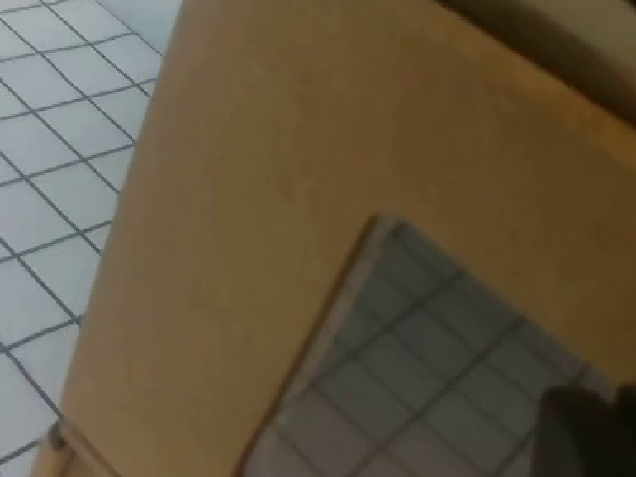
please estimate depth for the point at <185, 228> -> approximately 162 millimetres
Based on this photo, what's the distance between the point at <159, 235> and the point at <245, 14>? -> approximately 43 millimetres
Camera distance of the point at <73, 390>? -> approximately 195 millimetres
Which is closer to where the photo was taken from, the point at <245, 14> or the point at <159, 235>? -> the point at <245, 14>
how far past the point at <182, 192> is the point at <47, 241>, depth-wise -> approximately 332 millimetres
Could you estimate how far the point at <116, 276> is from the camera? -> approximately 176 millimetres
